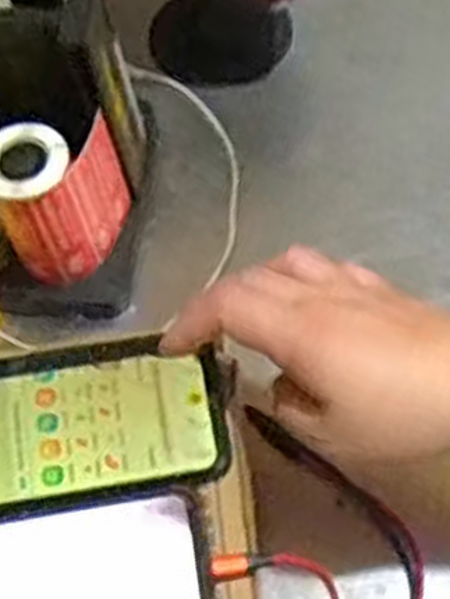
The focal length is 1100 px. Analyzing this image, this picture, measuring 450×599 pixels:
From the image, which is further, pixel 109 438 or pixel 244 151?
pixel 244 151

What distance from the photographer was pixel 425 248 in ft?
2.088

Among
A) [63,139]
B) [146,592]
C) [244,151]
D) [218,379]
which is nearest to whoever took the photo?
[146,592]

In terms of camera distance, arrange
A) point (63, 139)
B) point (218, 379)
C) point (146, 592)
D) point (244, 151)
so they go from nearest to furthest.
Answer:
point (146, 592) < point (218, 379) < point (63, 139) < point (244, 151)

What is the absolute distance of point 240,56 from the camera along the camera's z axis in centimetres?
72.4

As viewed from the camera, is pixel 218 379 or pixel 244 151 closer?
pixel 218 379

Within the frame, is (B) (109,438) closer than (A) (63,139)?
Yes

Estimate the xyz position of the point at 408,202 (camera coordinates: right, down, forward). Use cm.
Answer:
(11.0, -5.8, 65.8)

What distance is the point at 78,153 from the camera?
58.5 cm

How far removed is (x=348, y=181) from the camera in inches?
26.28

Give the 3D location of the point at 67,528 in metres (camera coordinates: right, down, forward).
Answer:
(-0.067, 0.099, 0.473)

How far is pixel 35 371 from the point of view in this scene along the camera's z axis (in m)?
0.513

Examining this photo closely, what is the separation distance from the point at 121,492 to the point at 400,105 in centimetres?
33.6

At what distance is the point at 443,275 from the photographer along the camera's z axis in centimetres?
62.6

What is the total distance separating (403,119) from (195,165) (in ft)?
0.436

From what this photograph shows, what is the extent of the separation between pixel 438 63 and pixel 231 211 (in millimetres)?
176

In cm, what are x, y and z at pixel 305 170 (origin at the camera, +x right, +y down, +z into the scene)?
(4.9, -7.8, 67.3)

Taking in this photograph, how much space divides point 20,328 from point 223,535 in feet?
0.696

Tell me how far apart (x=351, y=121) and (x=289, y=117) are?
0.040 meters

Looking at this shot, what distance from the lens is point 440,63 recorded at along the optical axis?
714 mm

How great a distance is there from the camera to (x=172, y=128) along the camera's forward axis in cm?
69.6

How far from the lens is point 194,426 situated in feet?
1.628

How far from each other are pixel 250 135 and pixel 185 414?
24.2 cm
